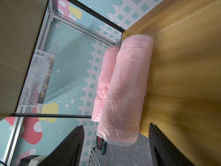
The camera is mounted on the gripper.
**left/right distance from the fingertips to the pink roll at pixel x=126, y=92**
right by 0.6 in

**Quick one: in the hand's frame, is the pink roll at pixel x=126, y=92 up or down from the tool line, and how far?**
up by 0.7 in

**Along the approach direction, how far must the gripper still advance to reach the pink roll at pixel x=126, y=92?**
roughly 1.7 in

